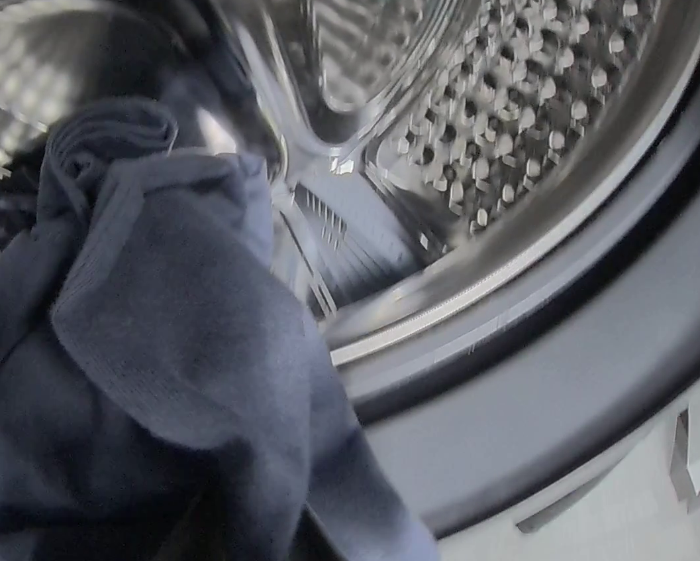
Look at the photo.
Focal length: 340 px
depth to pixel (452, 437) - 120 millimetres
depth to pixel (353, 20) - 258 millimetres
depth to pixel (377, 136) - 336 millimetres
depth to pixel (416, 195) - 309 millimetres
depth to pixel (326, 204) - 288 millimetres
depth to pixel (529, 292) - 140 millimetres
